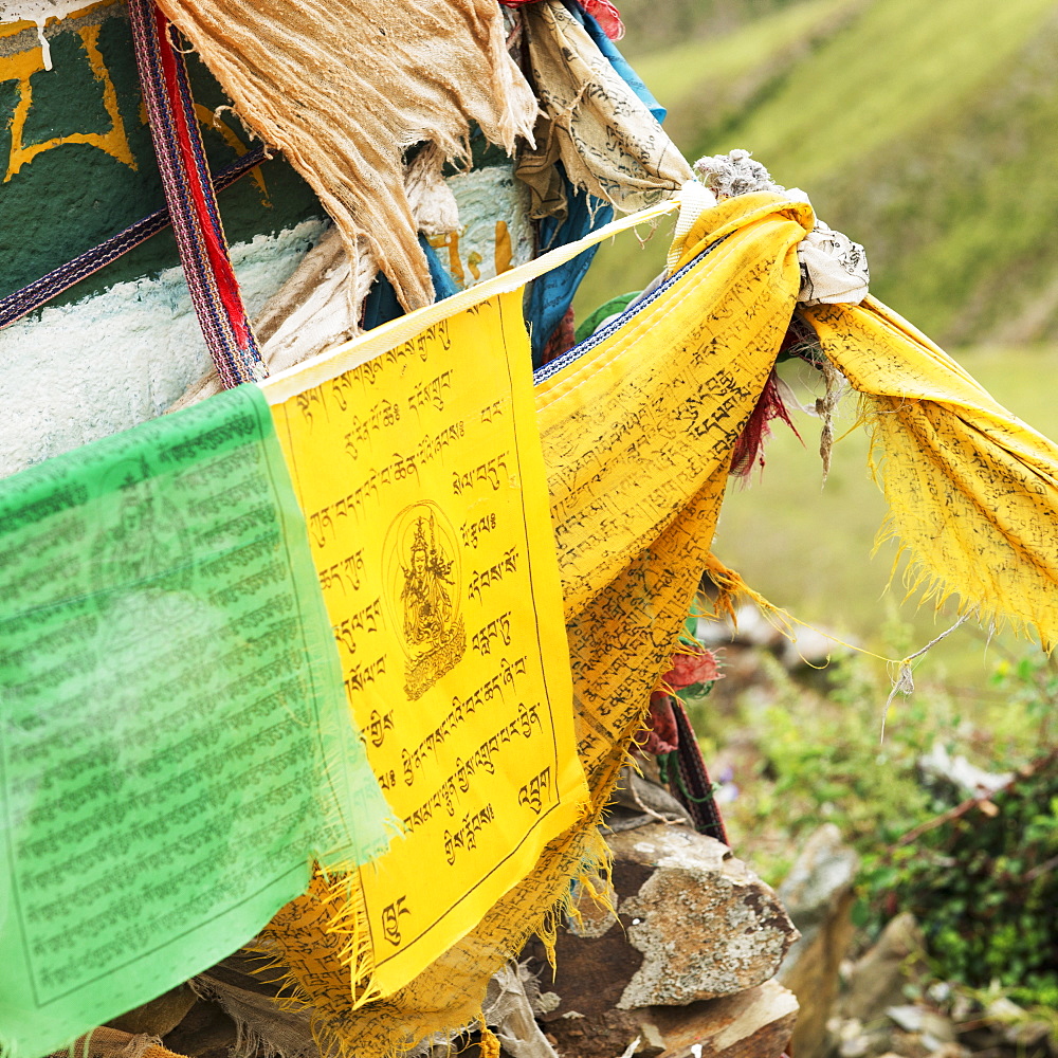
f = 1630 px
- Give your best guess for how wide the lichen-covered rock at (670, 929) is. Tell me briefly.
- Just about 15.1 centimetres.
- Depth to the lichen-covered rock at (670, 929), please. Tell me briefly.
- 103.1 centimetres, roughly.
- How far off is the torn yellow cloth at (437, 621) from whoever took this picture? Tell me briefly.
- 77.1 centimetres or so.
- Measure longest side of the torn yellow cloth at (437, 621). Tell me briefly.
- I'd put the torn yellow cloth at (437, 621) at 28.8 centimetres.
